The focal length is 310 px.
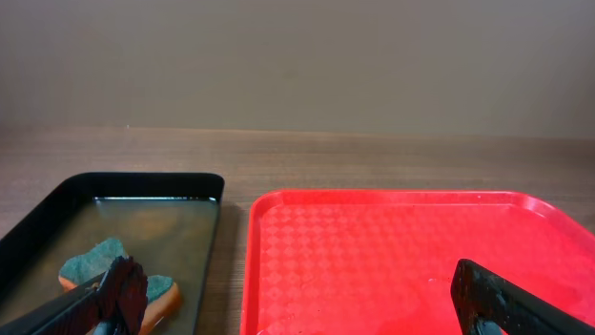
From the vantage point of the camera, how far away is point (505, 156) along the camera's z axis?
1.859ft

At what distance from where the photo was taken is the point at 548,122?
24.63 inches

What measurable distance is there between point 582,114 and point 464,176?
354mm

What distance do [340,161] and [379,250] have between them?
20.4cm

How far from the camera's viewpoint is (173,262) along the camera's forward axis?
1.013 ft

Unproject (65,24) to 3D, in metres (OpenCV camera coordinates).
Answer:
(-0.378, -0.233, 0.501)

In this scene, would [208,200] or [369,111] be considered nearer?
[208,200]

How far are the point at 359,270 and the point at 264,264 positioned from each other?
0.316ft

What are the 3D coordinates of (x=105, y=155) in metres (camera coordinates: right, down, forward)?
(-0.311, -0.020, 0.499)

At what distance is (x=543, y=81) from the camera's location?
0.580 meters

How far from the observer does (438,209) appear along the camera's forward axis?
41.0cm

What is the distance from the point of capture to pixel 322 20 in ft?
1.681

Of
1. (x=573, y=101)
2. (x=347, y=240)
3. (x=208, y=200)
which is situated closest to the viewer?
(x=347, y=240)

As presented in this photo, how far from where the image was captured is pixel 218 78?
1.835 ft

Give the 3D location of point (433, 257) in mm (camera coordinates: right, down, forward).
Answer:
(149, 98, 336)

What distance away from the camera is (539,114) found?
615 mm

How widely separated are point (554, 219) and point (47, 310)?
0.511 metres

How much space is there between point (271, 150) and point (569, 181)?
19.43 inches

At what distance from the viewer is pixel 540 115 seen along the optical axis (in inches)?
24.26

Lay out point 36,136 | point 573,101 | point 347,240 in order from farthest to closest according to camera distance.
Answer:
point 573,101
point 36,136
point 347,240

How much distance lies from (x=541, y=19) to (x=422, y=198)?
40.0 centimetres

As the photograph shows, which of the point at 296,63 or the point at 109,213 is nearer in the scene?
the point at 109,213

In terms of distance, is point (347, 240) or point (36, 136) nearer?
point (347, 240)
